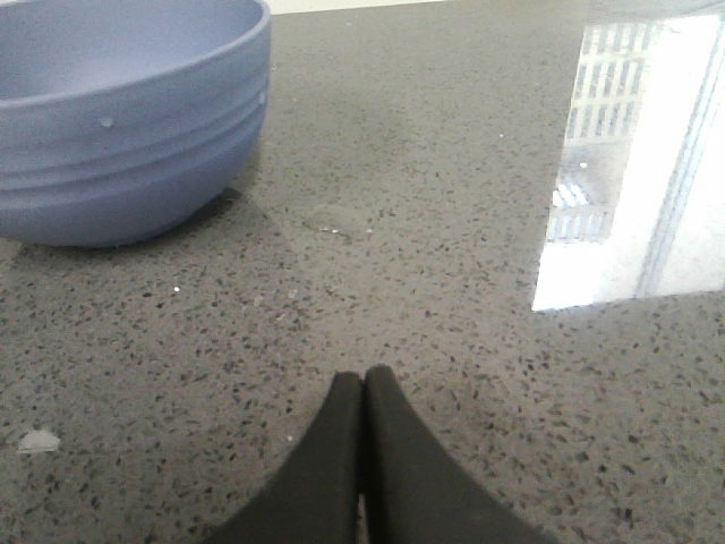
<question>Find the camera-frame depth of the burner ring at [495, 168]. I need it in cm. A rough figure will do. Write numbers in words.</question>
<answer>Not in the image</answer>
